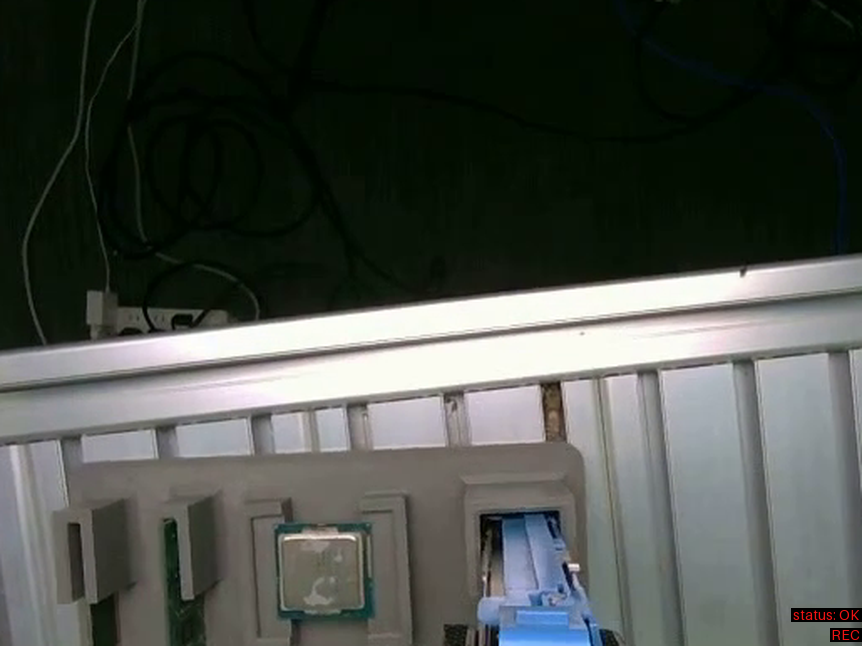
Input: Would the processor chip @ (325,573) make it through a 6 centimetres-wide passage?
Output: yes
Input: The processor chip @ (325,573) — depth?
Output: 25.2 centimetres
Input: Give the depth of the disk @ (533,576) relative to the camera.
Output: 17.1 centimetres
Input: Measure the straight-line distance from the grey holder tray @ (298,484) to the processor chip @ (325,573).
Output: 3.7 centimetres
